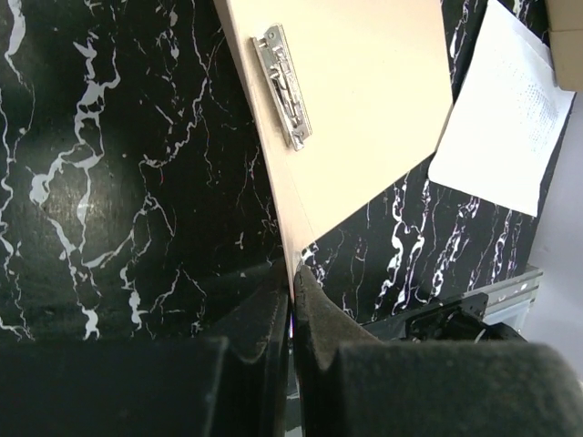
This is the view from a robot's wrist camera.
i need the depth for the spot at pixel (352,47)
Roughly 356 mm
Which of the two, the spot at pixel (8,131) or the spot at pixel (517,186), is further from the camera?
The spot at pixel (517,186)
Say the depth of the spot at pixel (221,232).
Roughly 346 mm
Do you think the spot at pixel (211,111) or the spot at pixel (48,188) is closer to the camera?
The spot at pixel (48,188)
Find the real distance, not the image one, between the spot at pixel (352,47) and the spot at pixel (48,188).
Roughly 272 mm
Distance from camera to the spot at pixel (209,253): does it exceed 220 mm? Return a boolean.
True
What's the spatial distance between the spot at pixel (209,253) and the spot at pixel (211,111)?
Roughly 120 mm
